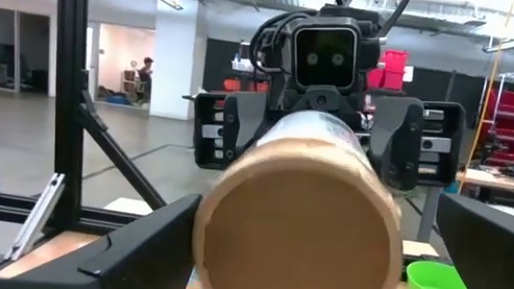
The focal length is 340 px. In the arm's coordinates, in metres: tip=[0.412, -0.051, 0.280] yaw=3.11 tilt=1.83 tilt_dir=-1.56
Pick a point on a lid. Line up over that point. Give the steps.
Lid: pixel (296, 224)
Where the gripper would land: (319, 206)
Error right in the image ~ -0.008 m
Error up in the image ~ -0.014 m
Image right, in the arm's axes = (cos(yaw), sin(yaw)) = (cos(3.11), sin(3.11)) = (-1.000, 0.032)
Image up, in the arm's axes = (-sin(yaw), cos(yaw)) = (-0.032, -1.000)
Move = error right * image right + error up * image up = -0.008 * (-1.000, 0.032) + (-0.014) * (-0.032, -1.000) = (0.008, 0.014) m
New position = tip + move = (0.412, -0.051) + (0.008, 0.014) = (0.420, -0.037) m
Length of the move = sqrt(0.008**2 + 0.014**2) = 0.016 m
Already lined up (within 0.02 m)? 0.016 < 0.02, so yes
